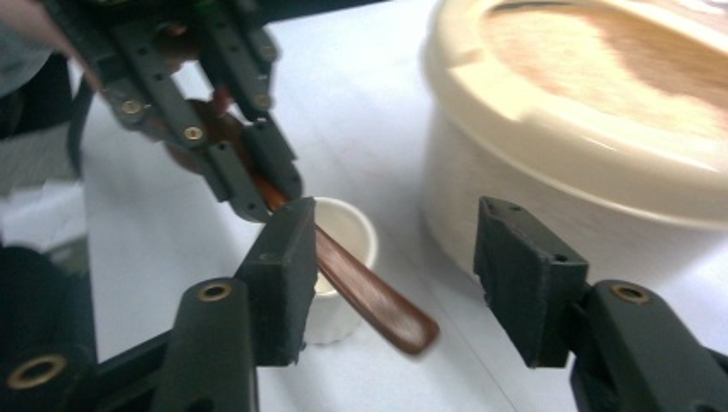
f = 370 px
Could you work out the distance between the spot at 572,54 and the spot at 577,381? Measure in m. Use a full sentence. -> The spot at 577,381 lies at a distance from the spot at 572,54 of about 0.202 metres.
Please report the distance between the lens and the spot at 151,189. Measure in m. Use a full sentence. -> The distance from the camera to the spot at 151,189 comes out to 0.301 metres.
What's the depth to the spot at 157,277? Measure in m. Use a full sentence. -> The range from the camera to the spot at 157,277 is 0.251 metres.
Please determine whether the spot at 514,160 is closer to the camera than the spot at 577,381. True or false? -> False.
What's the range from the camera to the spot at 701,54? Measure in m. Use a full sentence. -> The z-distance from the camera to the spot at 701,54 is 0.199 metres.
